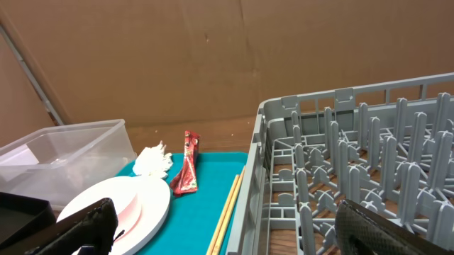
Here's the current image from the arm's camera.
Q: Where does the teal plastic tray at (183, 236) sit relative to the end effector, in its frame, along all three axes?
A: The end effector reaches the teal plastic tray with its fingertips after moving 59 millimetres to the left, 202 millimetres down and 155 millimetres forward.
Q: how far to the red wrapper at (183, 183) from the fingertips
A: Distance from the claw tips to the red wrapper is estimated at 327 millimetres.
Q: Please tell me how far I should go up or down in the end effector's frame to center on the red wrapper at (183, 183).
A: In the tool frame, the vertical correction needed to align with the red wrapper at (183, 183) is 190 millimetres down.
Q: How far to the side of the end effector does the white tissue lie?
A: Compared with the fingertips, the white tissue sits off to the side by 152 millimetres to the left.
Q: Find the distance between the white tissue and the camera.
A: The estimated depth of the white tissue from the camera is 480 millimetres.
